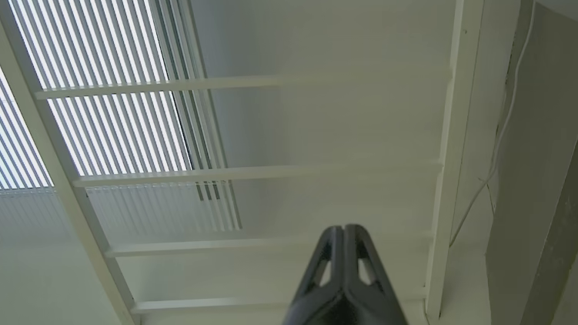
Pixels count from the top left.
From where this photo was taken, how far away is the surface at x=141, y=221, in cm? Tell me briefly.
Roughly 108.4cm.
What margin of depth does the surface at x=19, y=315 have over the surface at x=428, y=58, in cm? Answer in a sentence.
The surface at x=19, y=315 is farther by 23.6cm.
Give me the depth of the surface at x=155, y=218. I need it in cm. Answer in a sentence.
Its depth is about 107.9cm.
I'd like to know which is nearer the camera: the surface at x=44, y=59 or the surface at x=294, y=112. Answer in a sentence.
It's the surface at x=44, y=59.
